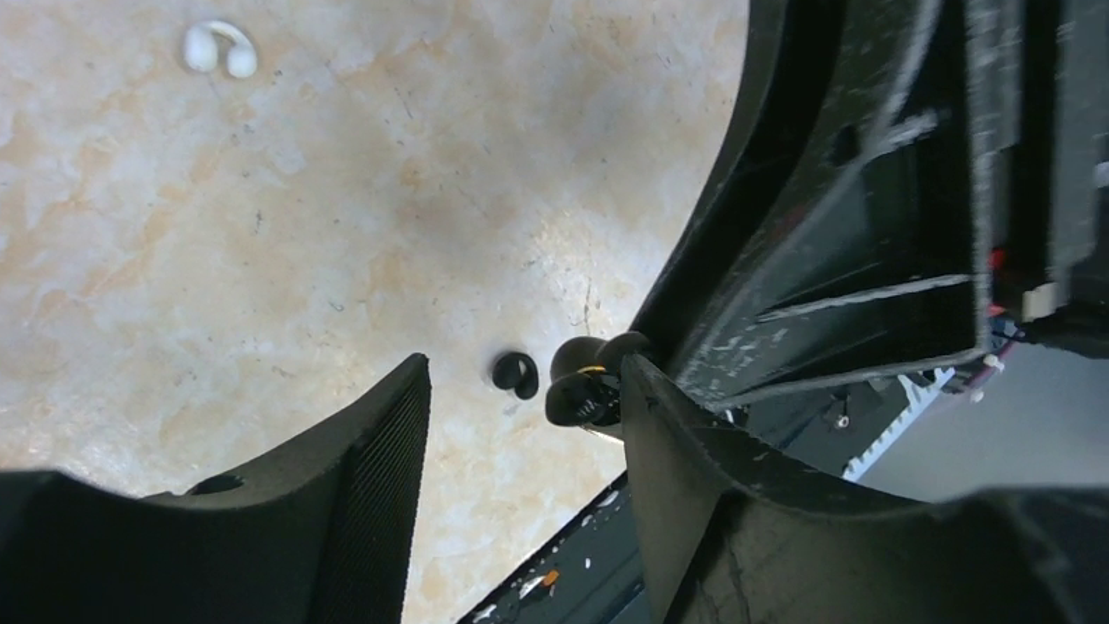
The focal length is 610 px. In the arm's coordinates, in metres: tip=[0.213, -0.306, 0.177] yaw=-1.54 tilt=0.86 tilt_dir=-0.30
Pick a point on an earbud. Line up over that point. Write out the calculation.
Earbud: at (200, 48)
Going straight down, the gripper lands at: (410, 311)
Error right in the image ≈ -0.089 m
Error up in the image ≈ 0.113 m
Image right, in the arm's axes = (cos(yaw), sin(yaw)) = (cos(-1.54), sin(-1.54)) = (0.031, -1.000)
Image up, in the arm's axes = (-sin(yaw), cos(yaw)) = (1.000, 0.031)
Move = error right * image right + error up * image up = -0.089 * (0.031, -1.000) + 0.113 * (1.000, 0.031) = (0.110, 0.093) m
New position = tip + move = (0.213, -0.306) + (0.110, 0.093) = (0.323, -0.213) m
Distance to move = sqrt(0.110^2 + 0.093^2) = 0.144 m
Lined up to begin with (within 0.02 m)? 0.144 >= 0.02, so no
